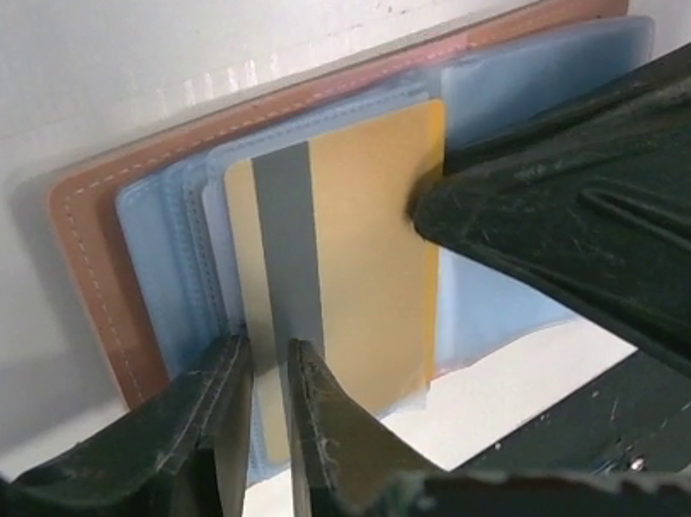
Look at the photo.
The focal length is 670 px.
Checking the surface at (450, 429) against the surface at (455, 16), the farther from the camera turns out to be the surface at (450, 429).
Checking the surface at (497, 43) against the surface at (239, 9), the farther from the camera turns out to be the surface at (497, 43).
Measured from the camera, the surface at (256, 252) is 0.144m away.
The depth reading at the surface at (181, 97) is 0.129m.
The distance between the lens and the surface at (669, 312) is 0.149m.
